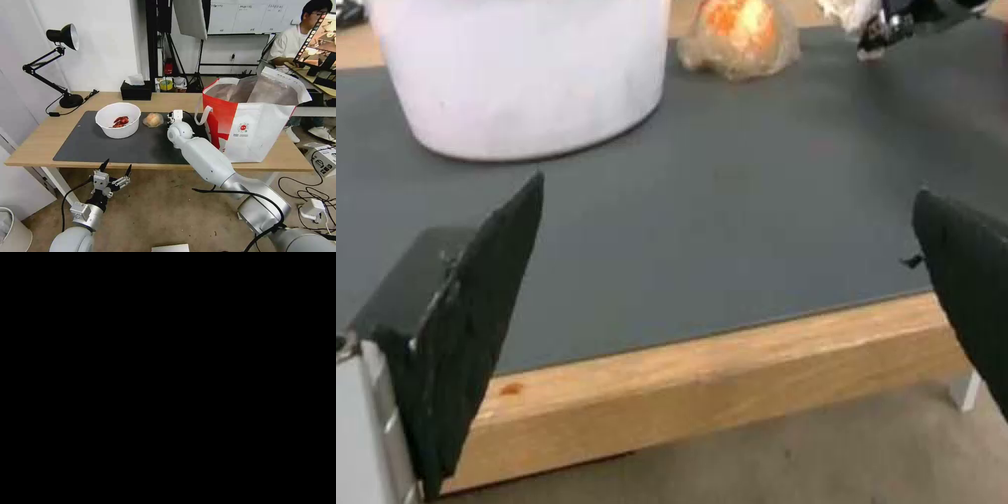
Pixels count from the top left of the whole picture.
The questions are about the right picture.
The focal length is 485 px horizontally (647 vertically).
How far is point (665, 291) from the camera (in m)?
0.212
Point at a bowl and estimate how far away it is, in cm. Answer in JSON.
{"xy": [520, 38], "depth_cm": 26.9}
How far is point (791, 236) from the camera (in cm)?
23.8
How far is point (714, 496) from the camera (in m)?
1.001
